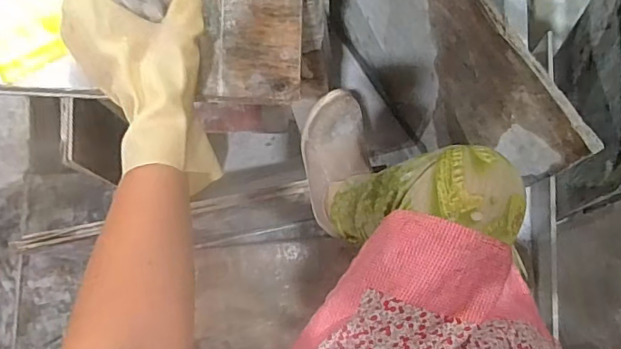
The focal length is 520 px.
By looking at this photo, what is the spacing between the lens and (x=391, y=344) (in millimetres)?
415

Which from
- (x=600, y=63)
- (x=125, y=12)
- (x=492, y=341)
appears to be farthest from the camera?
(x=600, y=63)

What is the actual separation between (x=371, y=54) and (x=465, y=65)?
15.69 inches

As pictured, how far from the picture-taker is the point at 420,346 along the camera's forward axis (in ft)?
1.37

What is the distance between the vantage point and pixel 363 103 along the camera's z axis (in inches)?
50.80

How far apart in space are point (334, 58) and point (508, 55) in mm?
699

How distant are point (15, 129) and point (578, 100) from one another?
3.199 ft

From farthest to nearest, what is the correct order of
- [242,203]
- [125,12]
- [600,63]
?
[242,203] → [600,63] → [125,12]

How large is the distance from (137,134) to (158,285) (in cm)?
12.1

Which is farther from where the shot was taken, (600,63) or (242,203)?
(242,203)

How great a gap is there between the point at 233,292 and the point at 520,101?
762mm

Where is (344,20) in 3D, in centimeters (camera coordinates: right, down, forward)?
(7.9, -33.4, 118.4)

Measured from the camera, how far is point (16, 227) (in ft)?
4.16

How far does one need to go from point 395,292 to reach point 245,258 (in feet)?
2.62

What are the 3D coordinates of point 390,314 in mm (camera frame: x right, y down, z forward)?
(65, 114, 413)

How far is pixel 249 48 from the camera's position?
46.5 cm

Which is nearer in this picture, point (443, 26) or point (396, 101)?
point (443, 26)

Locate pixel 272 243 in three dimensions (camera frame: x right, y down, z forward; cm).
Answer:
(-8.1, 15.6, 118.3)

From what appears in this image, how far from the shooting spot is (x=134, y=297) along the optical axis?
0.33 m

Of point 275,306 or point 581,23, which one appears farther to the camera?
point 275,306

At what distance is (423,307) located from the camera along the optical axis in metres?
0.41

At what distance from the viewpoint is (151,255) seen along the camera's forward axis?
34.4 cm

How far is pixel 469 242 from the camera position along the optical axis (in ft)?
1.33
